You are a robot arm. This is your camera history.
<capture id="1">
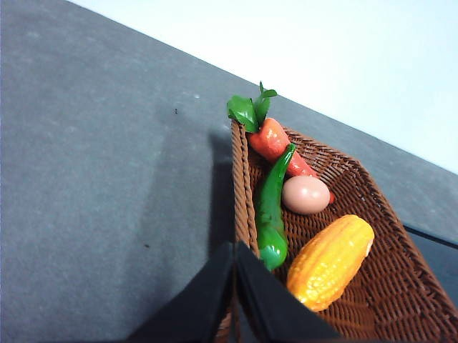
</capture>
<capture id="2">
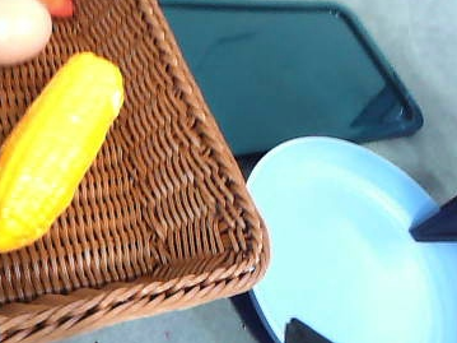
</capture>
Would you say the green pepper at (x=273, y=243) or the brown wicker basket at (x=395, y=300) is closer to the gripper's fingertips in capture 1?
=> the green pepper
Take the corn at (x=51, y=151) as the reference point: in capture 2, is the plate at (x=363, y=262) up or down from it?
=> down
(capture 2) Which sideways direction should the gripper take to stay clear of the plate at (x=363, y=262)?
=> left
